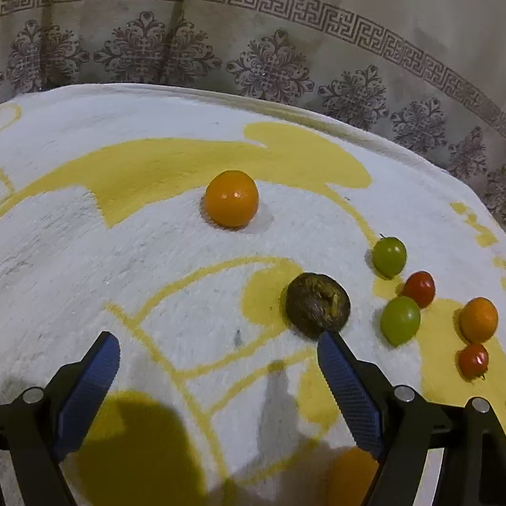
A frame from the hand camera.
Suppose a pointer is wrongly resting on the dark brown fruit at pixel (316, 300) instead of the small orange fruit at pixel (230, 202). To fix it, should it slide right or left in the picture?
left
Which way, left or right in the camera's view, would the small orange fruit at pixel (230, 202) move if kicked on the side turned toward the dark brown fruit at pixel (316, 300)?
left
